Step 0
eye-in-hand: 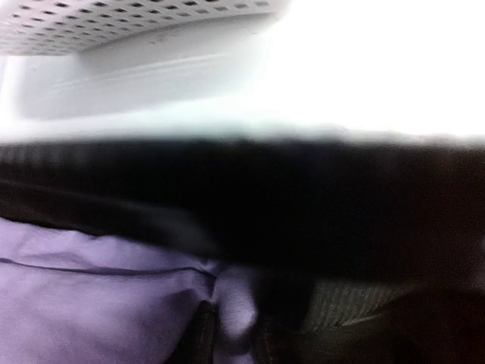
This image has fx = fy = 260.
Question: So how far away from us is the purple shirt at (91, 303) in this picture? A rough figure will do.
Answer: 0.13 m

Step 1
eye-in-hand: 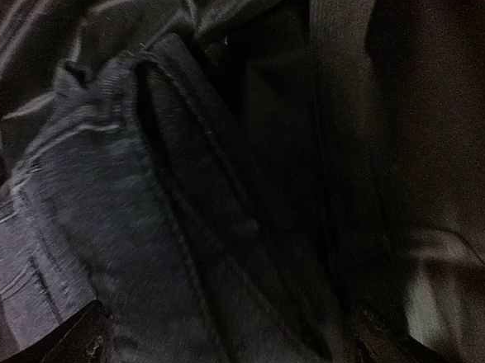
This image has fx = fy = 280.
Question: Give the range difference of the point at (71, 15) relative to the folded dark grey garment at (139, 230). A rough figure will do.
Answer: 0.03 m

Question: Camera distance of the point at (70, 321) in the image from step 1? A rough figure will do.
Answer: 0.07 m

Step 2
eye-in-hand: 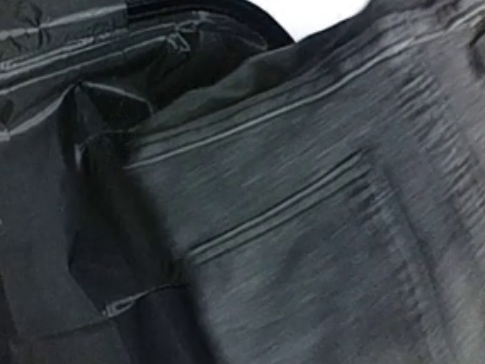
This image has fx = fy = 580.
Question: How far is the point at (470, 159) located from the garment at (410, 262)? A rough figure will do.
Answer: 0.05 m

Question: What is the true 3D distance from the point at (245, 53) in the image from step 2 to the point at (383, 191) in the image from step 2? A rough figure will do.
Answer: 0.23 m

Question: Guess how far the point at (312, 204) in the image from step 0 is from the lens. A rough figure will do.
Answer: 0.12 m

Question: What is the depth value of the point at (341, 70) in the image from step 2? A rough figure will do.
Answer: 0.25 m

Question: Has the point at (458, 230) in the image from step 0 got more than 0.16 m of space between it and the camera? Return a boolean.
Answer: False

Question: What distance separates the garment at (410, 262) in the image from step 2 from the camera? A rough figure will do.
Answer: 0.24 m

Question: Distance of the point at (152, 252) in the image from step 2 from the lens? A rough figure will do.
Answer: 0.39 m

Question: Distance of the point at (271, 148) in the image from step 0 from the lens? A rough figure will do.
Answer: 0.13 m

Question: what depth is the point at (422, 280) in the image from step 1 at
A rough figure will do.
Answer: 0.09 m

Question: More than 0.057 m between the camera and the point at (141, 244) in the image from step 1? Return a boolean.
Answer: True

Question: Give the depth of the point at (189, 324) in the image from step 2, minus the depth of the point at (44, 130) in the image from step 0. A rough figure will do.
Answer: 0.18 m

